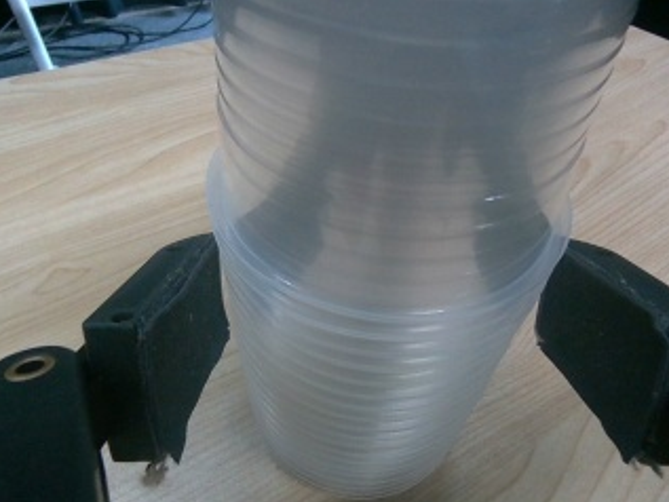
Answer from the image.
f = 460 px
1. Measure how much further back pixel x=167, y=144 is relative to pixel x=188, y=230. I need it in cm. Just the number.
4.5
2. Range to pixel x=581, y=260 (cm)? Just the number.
8.9
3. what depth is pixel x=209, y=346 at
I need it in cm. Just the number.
9.1
